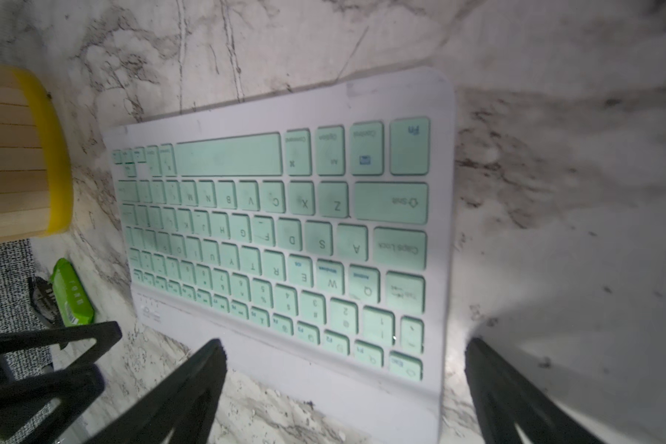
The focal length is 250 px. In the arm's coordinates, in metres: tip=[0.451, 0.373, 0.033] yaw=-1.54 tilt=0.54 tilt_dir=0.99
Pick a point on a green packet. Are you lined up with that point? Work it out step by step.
Green packet: at (72, 301)
Where the gripper would land: (368, 329)
Offset right in the picture ≈ -0.329 m
Offset up in the picture ≈ -0.060 m, after correcting for the viewing angle (in raw pixels, the point is above the landing spot)
Picture right, in the arm's axes = (cos(yaw), sin(yaw)) = (cos(-1.54), sin(-1.54)) = (0.031, -1.000)
Picture up, in the arm's axes = (-sin(yaw), cos(yaw)) = (1.000, 0.031)
Move = offset right * picture right + offset up * picture up = -0.329 * (0.031, -1.000) + (-0.060) * (1.000, 0.031) = (-0.070, 0.327) m
Goal = tip + move = (0.451, 0.373) + (-0.070, 0.327) = (0.381, 0.700) m
Distance to move = sqrt((-0.070)^2 + 0.327^2) = 0.334 m
Lined up (within 0.02 m)? 0.334 >= 0.02, so no
